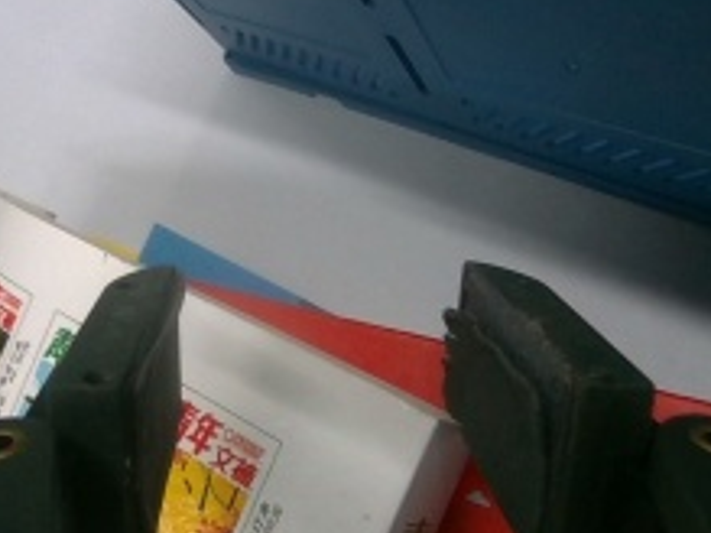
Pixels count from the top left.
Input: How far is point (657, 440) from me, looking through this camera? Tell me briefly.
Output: Approximately 72 millimeters.
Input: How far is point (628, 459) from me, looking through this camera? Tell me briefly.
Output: Approximately 74 millimeters.
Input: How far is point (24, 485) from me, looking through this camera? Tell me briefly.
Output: Approximately 58 millimeters.
